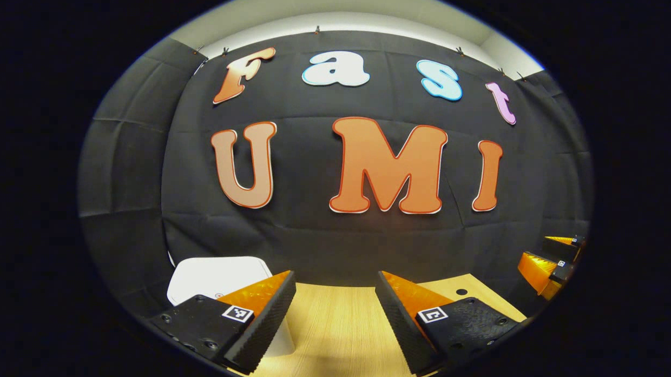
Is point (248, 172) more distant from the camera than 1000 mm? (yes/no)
No
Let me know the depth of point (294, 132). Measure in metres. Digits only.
0.450
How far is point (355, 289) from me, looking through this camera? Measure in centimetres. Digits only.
49.7
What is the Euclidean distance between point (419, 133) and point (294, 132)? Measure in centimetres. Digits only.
34.4
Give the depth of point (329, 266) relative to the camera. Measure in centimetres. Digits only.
50.7
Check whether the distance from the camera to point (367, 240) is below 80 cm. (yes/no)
Yes
